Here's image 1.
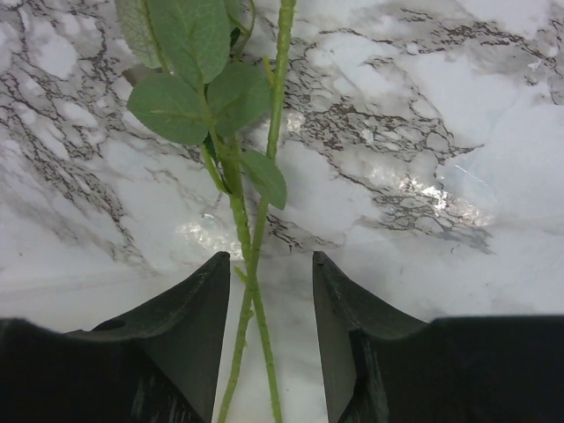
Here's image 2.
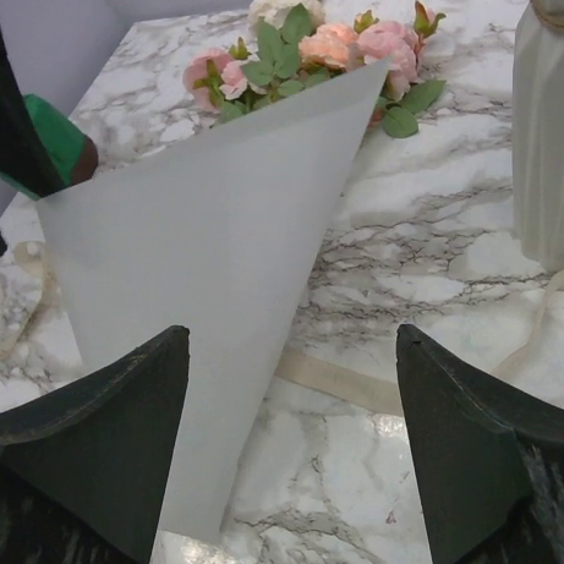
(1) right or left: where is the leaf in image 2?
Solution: right
